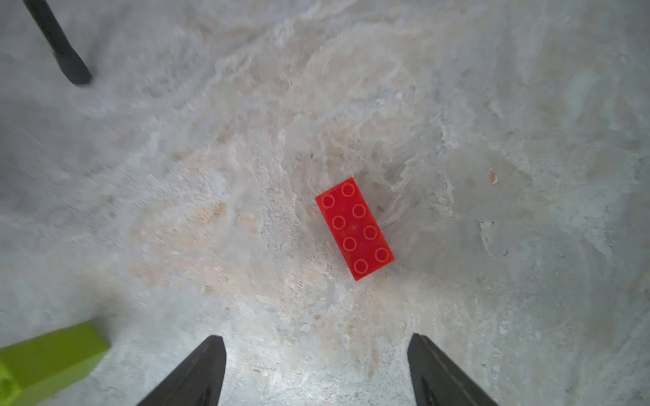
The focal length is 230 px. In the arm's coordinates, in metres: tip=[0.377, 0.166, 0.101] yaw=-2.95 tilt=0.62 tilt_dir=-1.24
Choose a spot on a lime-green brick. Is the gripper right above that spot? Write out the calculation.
Lime-green brick: at (46, 362)
Going straight down, the gripper lands at: (326, 299)
Offset right in the picture ≈ -0.203 m
Offset up in the picture ≈ -0.042 m
Picture right, in the arm's axes = (cos(yaw), sin(yaw)) = (cos(-2.95), sin(-2.95)) = (-0.982, -0.190)
Picture up, in the arm's axes = (-sin(yaw), cos(yaw)) = (0.190, -0.982)
Move = offset right · picture right + offset up · picture up = -0.203 · (-0.982, -0.190) + (-0.042) · (0.190, -0.982) = (0.191, 0.080) m
New position = tip + move = (0.377, 0.166) + (0.191, 0.080) = (0.568, 0.246) m
Distance to move = √(0.191² + 0.080²) = 0.207 m
Lined up (within 0.02 m)? 0.207 ≥ 0.02, so no
